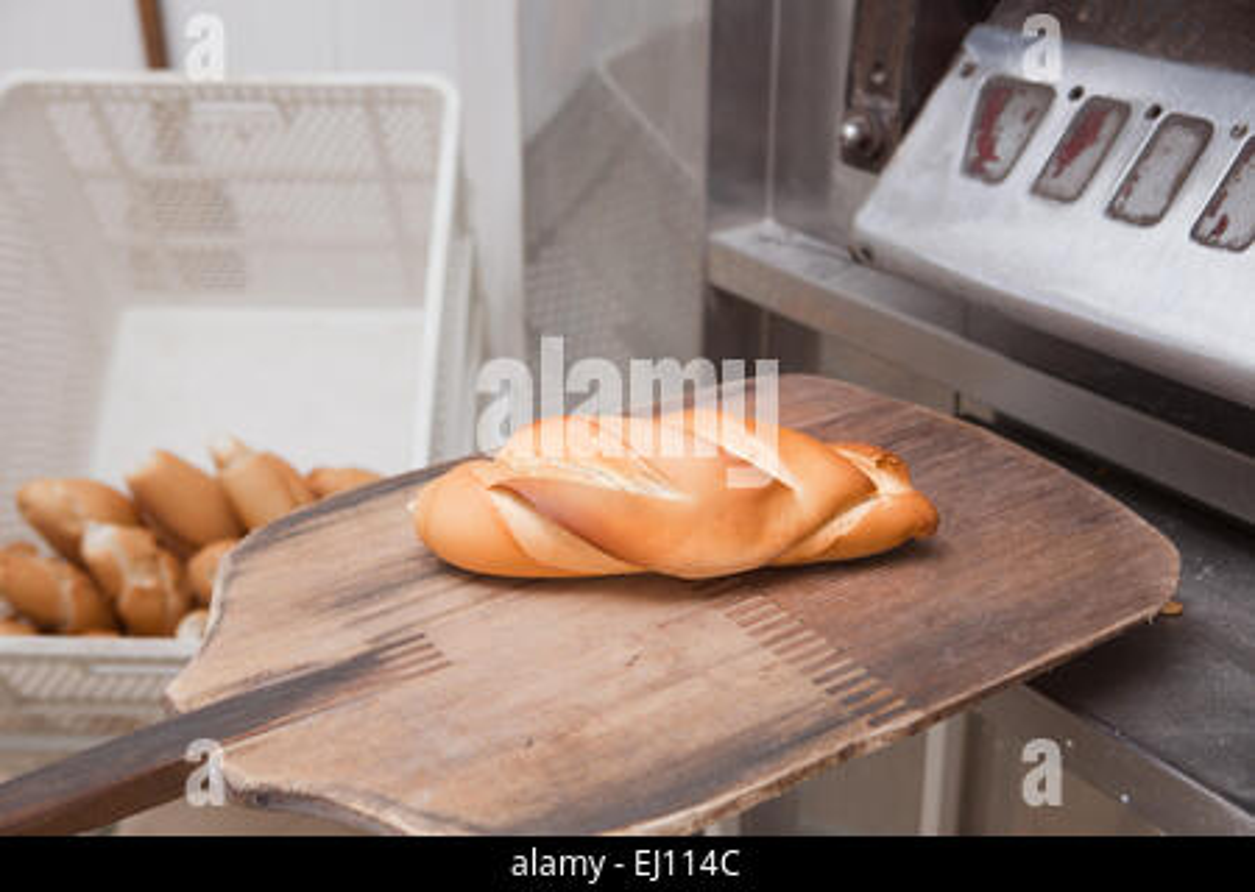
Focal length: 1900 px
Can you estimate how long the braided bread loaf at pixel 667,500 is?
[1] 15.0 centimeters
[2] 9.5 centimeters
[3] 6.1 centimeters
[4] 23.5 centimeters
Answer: 4
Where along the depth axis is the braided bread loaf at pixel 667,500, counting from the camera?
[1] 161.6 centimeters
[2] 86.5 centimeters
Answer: 2
